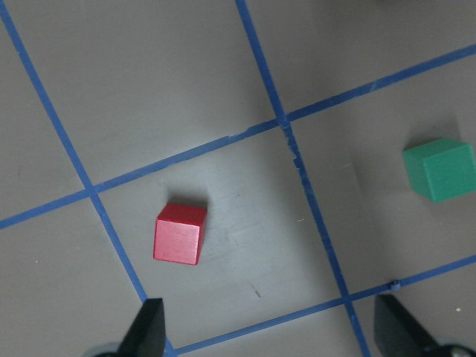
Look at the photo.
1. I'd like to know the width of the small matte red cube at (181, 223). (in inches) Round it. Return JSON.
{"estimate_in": 2}
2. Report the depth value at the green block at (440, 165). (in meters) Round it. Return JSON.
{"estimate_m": 0.34}
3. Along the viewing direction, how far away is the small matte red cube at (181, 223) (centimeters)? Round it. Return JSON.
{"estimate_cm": 36}
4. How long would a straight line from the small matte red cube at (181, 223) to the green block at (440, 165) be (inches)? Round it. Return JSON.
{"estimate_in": 11}
